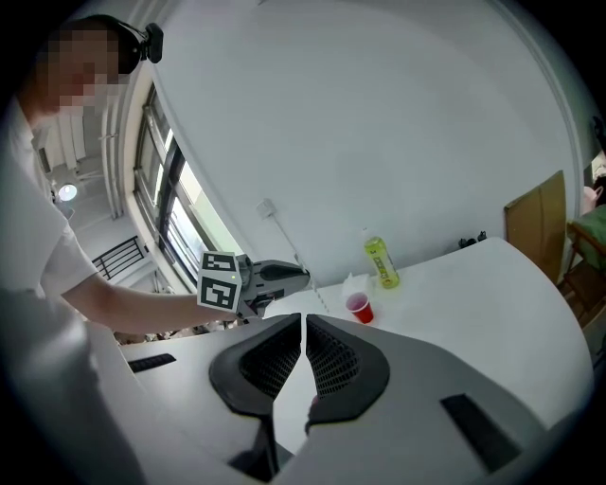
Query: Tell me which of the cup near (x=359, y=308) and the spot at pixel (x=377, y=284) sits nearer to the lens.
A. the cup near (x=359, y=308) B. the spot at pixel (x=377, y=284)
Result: A
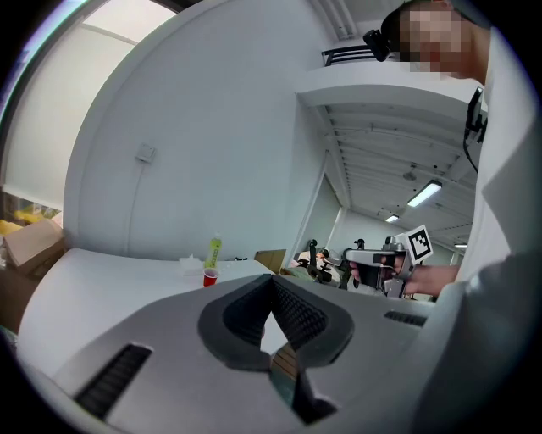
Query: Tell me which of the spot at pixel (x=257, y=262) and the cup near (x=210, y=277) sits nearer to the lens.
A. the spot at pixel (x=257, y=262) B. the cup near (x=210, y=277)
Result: B
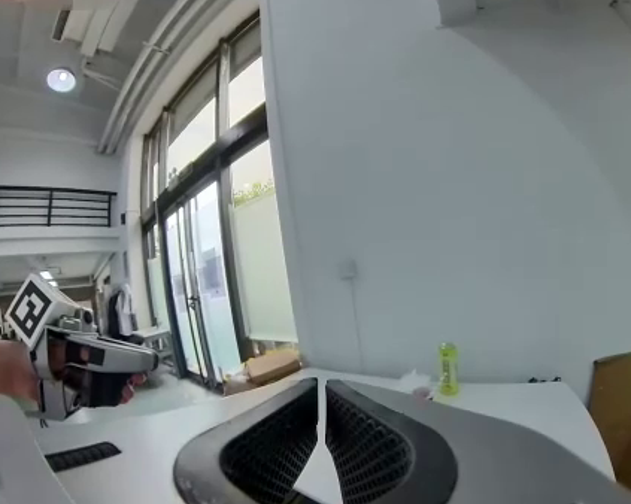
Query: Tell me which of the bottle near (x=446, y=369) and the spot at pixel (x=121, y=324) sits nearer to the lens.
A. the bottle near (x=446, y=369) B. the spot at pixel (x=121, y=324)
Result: A
